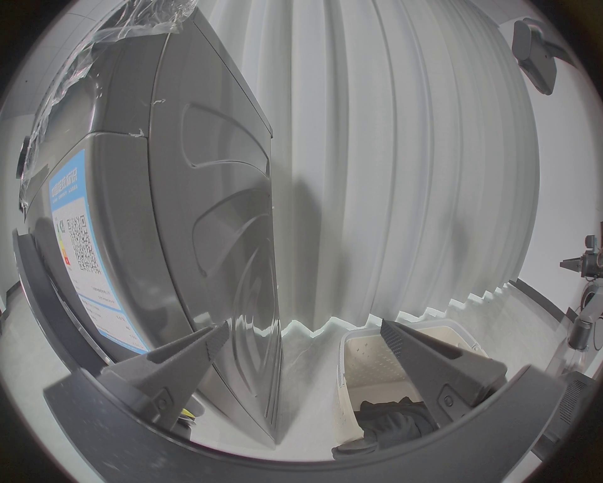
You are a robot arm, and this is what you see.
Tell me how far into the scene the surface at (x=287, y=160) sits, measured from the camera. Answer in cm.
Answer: 54.3 centimetres
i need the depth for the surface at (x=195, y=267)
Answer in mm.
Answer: 98 millimetres
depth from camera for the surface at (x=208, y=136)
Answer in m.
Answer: 0.104 metres
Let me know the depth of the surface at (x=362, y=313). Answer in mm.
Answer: 712 millimetres
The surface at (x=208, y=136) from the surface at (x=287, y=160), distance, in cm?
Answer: 48.5 centimetres
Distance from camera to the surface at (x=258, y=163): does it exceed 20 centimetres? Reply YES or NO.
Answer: YES
